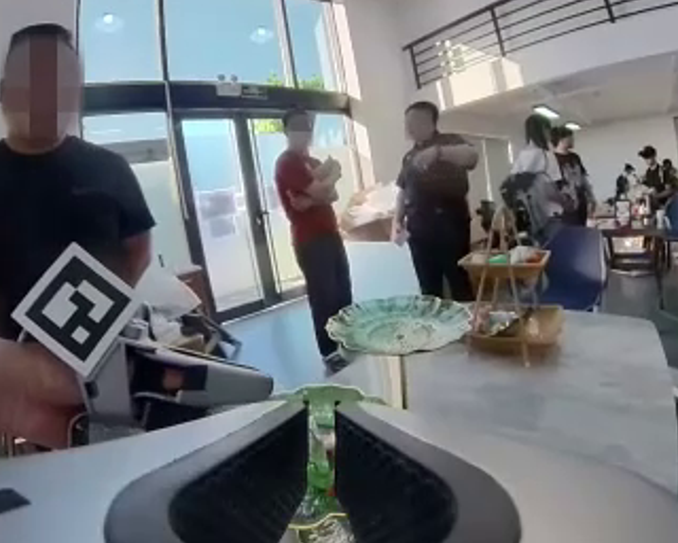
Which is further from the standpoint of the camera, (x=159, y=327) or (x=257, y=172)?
(x=257, y=172)

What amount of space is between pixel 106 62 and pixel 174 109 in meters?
0.830

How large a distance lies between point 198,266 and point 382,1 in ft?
16.028

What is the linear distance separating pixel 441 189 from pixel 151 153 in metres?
2.681

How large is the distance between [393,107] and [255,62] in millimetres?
2108

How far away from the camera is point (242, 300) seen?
352.1 centimetres

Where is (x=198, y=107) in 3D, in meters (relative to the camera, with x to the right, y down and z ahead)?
(-1.462, -1.689, 2.885)

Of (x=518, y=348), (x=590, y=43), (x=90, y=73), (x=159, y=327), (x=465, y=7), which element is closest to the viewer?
(x=518, y=348)

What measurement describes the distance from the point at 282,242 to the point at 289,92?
6.080ft

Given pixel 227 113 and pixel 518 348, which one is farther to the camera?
pixel 227 113

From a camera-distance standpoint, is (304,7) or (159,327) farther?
(304,7)

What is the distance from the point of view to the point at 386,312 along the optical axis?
436 millimetres

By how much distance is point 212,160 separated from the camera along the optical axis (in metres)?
3.124

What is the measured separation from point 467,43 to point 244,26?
307.6 cm

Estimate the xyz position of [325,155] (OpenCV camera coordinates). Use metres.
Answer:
(-0.175, -1.497, 3.975)

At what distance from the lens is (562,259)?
1.732 metres

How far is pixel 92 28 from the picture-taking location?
6.847ft

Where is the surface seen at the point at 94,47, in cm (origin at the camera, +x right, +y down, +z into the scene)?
(-233.7, -209.2, 214.4)

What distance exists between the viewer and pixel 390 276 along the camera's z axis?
3.162m

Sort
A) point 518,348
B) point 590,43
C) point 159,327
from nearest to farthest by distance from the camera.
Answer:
point 518,348 → point 159,327 → point 590,43

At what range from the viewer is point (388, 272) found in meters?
3.189

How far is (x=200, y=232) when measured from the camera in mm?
3134

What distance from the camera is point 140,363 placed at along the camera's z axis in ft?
0.657
